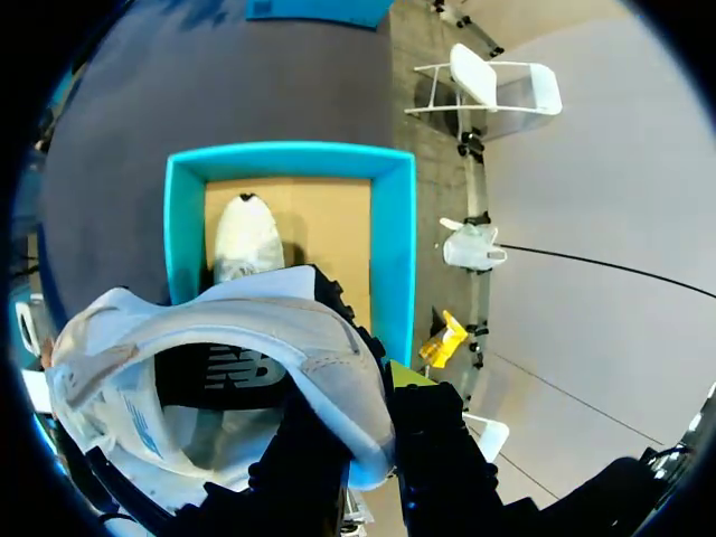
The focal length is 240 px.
Operator: Estimate, in the real 3D scene, the distance from point (452, 274) to point (486, 349).
Robot: 0.72 metres
Operator: Estimate, in the real 3D scene, the distance from point (479, 125) to point (349, 119).
Robot: 1.36 metres
Operator: Estimate, in the real 3D scene, the distance from point (437, 345) to point (506, 130).
Robot: 1.44 metres
Operator: camera-to-point (479, 125) minus camera-to-point (506, 130)?
Robot: 0.17 metres
Operator: Depth reading at point (486, 349)?
Robot: 1.67 metres
Operator: the depth at point (452, 274)?
Robot: 1.52 metres
Operator: At what distance from the camera does point (437, 345) appear?
Robot: 1.44 metres
Operator: Please tell me the depth of point (349, 119) as seen from the camera.
Robot: 0.36 metres
